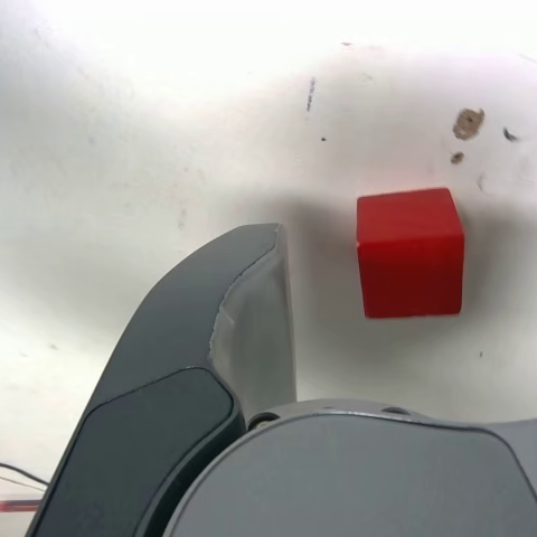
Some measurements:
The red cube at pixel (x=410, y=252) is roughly 39 mm across.
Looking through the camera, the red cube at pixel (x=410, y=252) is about 166 mm away.
